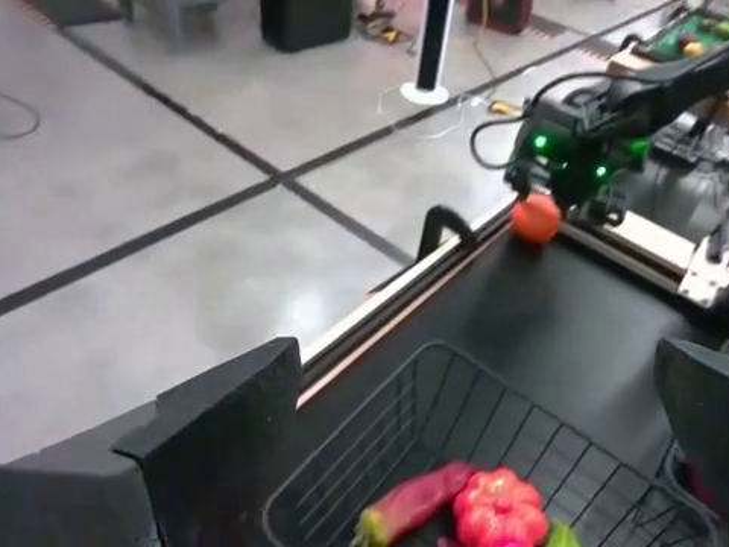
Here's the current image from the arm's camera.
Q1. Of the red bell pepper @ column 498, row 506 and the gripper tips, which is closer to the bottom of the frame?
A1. the red bell pepper @ column 498, row 506

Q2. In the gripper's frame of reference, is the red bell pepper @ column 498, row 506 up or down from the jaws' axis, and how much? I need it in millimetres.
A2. down: 274 millimeters

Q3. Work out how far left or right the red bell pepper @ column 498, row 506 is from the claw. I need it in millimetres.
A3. right: 40 millimeters

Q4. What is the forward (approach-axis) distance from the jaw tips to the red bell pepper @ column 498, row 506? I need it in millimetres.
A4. 234 millimeters

